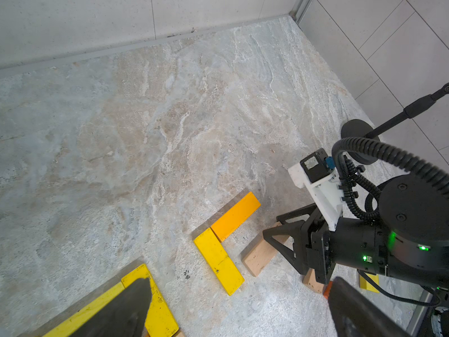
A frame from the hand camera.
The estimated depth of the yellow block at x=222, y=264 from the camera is 272 mm.
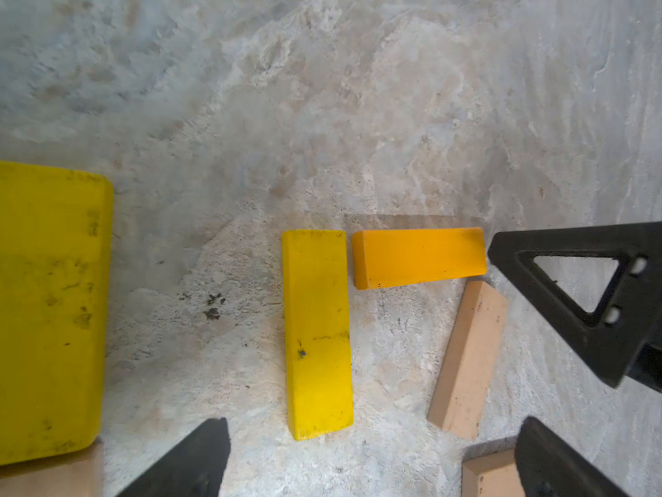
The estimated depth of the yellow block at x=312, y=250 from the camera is 141 mm.
